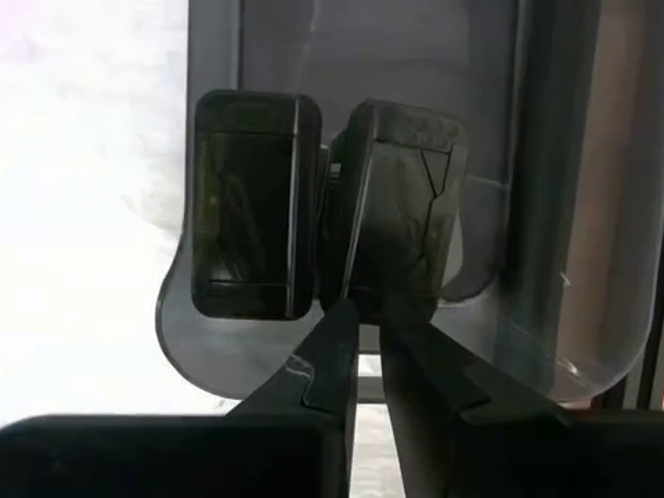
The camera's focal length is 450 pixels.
Seen from the camera, pixel (x=338, y=69) lies at a depth of 196 mm.
Along the camera's viewing axis, pixel (x=457, y=466) is 61 mm out.
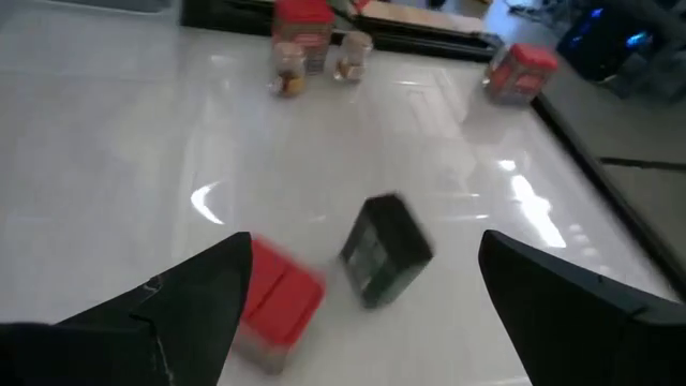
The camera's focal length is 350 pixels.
Seen from the camera, pixel (x=595, y=129) lies at a depth of 2230 mm.
Along the camera's viewing axis, pixel (x=55, y=367) is 40 mm out.
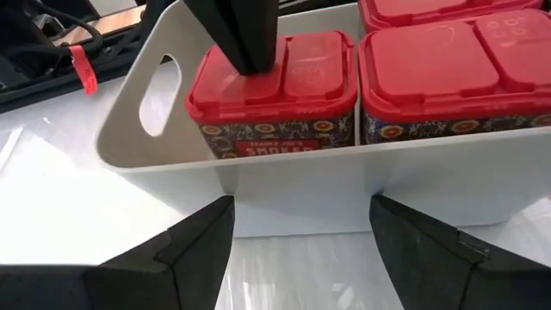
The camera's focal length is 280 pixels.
Seen from the camera, pixel (x=203, y=181) lies at a depth of 94 mm.
Along the camera's viewing axis, pixel (x=232, y=34) is 89 mm out.
